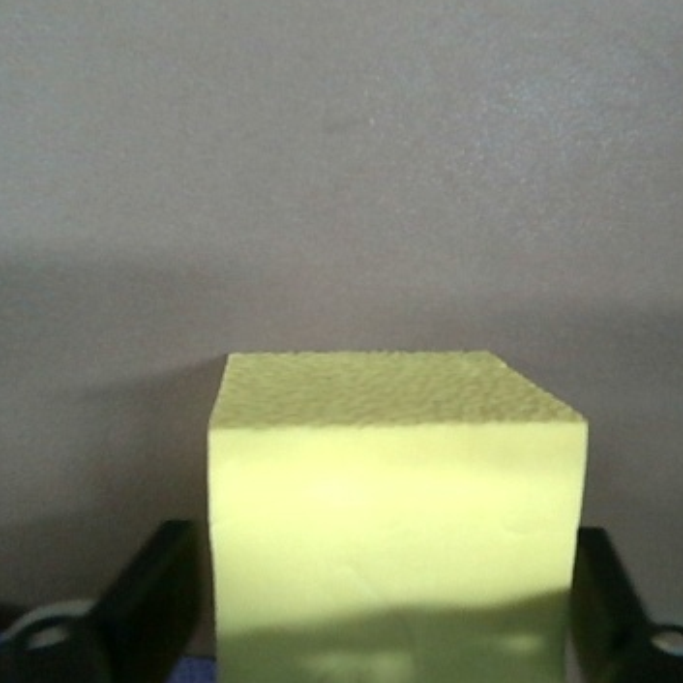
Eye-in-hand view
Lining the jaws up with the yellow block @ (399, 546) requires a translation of 0.5 centimeters right and 2.7 centimeters up.
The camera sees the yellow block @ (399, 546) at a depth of 11.7 centimeters.
